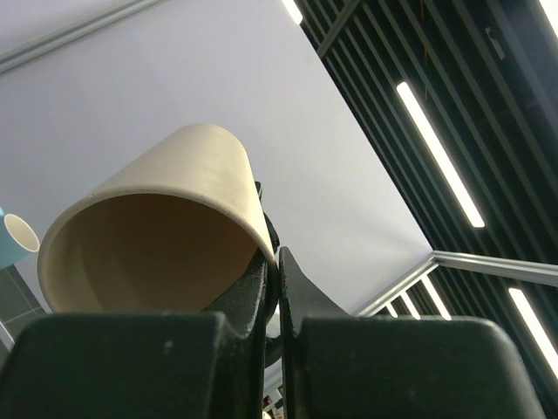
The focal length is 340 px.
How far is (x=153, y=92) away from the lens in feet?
2.904

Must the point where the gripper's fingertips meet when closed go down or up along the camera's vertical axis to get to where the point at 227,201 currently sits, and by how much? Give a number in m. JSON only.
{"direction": "up", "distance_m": 0.022}

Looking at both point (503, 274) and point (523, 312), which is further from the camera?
point (523, 312)

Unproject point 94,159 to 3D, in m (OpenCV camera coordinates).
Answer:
(-0.461, -0.130, 0.846)

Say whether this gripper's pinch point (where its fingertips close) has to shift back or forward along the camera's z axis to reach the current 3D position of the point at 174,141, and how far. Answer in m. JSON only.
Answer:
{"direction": "forward", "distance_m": 0.022}

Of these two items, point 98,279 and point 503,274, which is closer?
point 98,279

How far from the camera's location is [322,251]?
95.4 centimetres

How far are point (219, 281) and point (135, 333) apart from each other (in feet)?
0.495

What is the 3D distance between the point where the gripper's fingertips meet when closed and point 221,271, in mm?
48

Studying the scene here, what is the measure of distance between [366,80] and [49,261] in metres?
2.895

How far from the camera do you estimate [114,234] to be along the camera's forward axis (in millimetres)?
161

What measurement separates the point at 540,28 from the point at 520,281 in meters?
1.590

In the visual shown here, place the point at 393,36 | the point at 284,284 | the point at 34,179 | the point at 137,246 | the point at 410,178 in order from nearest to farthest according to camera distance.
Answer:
the point at 284,284 < the point at 137,246 < the point at 34,179 < the point at 393,36 < the point at 410,178

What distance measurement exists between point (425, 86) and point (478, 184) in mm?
705

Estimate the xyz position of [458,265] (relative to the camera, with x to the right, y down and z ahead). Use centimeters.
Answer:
(47.0, 14.3, 89.7)

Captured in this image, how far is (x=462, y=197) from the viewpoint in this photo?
2.285m

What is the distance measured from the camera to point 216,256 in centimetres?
19.2

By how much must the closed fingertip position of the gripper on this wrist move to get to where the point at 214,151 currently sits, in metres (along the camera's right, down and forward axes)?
(-0.029, -0.047, 0.017)

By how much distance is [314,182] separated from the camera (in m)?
0.957

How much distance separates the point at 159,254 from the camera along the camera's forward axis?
0.184 metres

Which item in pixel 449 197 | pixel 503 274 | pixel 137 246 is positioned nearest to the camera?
pixel 137 246

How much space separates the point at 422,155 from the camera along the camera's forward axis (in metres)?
2.496

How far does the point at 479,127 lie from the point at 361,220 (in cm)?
142.1

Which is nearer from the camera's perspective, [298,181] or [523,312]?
[298,181]

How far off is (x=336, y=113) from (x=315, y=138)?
102 millimetres

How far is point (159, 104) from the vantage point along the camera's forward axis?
2.909ft

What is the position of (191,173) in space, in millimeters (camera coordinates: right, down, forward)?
(-33, -14, 126)
